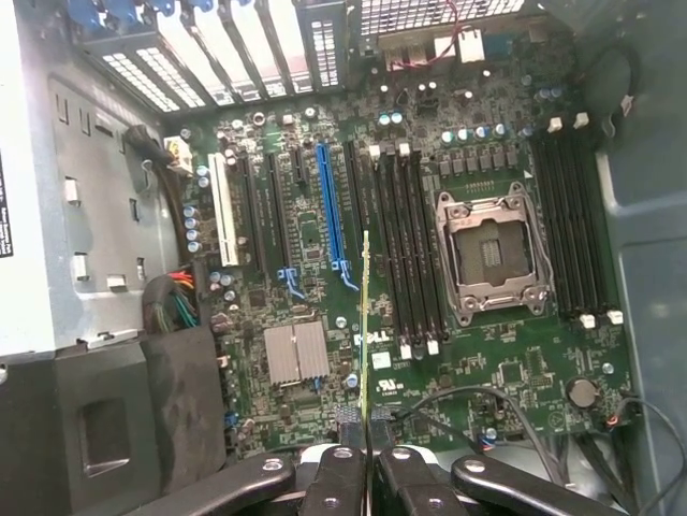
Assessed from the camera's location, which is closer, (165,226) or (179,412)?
(179,412)

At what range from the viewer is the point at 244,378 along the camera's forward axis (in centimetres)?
32.5

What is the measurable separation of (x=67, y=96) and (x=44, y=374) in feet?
0.463

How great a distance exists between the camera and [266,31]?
244mm

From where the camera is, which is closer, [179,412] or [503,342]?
[179,412]

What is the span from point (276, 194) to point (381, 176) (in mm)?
82

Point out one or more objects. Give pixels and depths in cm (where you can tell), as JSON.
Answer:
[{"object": "ram", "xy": [366, 312]}, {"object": "open processor socket", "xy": [494, 253], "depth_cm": 32.2}]

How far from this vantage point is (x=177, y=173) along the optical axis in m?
0.324

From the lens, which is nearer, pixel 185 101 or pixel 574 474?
pixel 185 101

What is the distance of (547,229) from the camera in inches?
12.60

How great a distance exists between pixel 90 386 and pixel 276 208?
180 millimetres

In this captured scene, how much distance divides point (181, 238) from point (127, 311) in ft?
0.310

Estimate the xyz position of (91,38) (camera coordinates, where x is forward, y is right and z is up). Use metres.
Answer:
(0.227, -0.136, 0.122)

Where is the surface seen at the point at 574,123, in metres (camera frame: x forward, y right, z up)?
(0.313, 0.174, 0.105)

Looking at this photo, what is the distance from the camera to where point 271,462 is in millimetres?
86

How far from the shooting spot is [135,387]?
205mm

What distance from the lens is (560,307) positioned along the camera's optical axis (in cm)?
31.6

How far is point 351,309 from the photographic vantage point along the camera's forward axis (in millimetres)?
325
